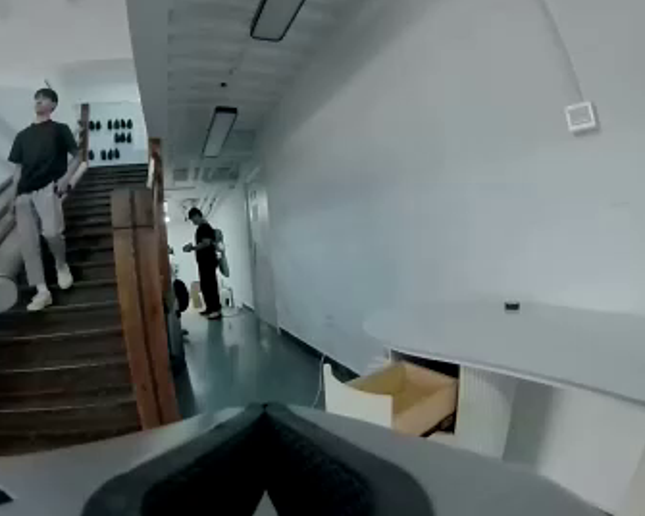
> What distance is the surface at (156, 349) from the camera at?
About 0.98 m
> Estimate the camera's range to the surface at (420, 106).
About 1.35 m
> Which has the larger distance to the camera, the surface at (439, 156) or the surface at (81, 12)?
The surface at (81, 12)
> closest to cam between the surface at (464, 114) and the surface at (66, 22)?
The surface at (464, 114)
